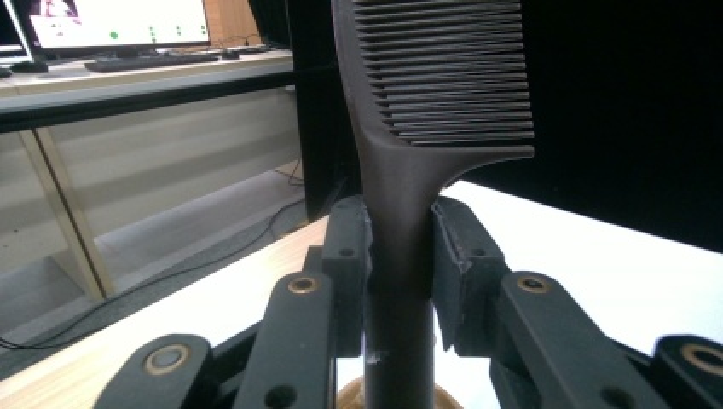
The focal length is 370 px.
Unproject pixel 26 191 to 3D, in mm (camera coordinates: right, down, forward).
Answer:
(-925, -36, 1013)

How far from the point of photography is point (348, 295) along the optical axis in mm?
74

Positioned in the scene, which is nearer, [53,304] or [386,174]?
[386,174]

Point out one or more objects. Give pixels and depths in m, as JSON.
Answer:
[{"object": "black comb", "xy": [427, 128], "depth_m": 0.084}]

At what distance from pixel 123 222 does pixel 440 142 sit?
142.8 cm

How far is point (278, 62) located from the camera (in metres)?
1.45

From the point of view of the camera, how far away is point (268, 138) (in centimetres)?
158.9

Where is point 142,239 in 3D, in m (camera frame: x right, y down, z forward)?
(-0.945, 0.149, 1.585)

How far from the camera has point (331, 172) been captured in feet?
4.49

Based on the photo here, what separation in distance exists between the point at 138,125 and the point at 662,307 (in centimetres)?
135.1

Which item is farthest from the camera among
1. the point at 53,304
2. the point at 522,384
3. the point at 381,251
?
the point at 53,304

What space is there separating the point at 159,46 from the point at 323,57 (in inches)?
26.81

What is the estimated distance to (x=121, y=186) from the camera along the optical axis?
3.951 feet

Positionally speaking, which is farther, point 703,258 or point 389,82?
point 703,258

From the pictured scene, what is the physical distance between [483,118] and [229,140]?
58.48 inches

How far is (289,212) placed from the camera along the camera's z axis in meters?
1.84

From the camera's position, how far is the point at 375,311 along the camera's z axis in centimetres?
8.7

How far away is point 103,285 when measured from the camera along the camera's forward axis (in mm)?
1252
